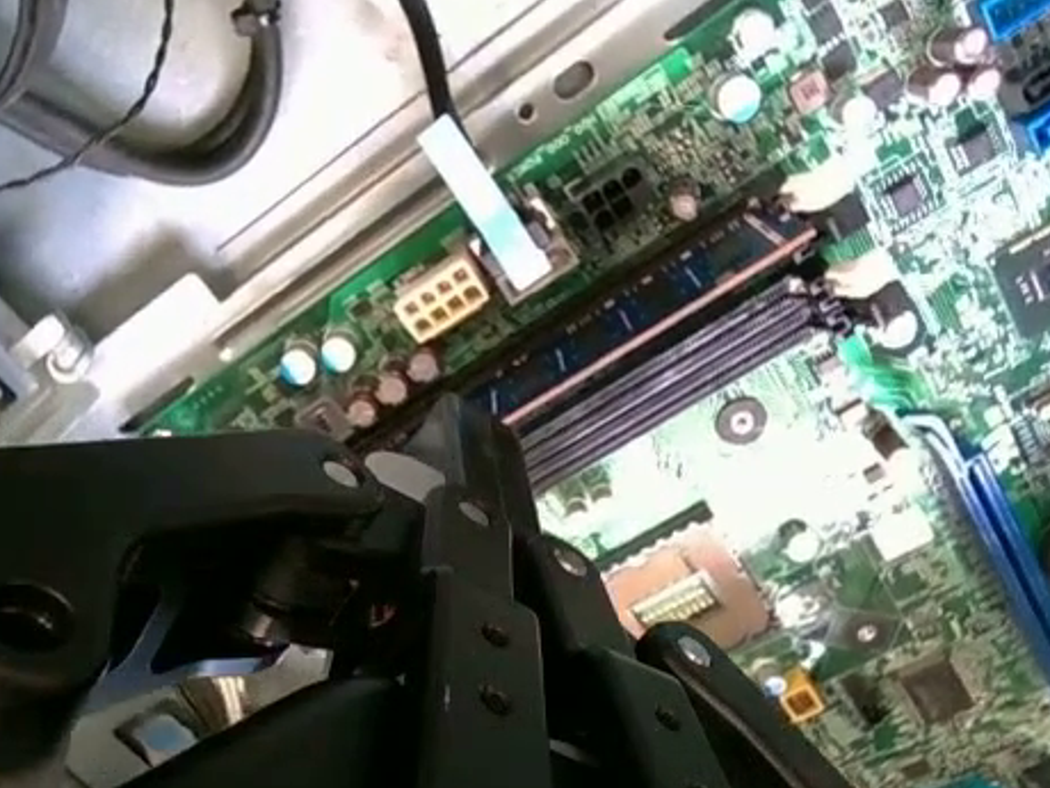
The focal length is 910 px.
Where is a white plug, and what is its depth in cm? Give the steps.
Location: (443, 295)
Endpoints: (400, 323), (483, 271)
Apparent span = sqrt((483 - 400)**2 + (323 - 271)**2) = 98 px
True span ~ 2.1 cm
Distance = focal length * true span / apparent span = 910 * 2.1 / 98 = 19.5 cm
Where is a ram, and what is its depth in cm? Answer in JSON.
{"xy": [676, 295], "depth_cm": 17.4}
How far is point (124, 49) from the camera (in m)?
0.19
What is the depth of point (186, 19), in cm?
19.0
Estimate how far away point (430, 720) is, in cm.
7.6
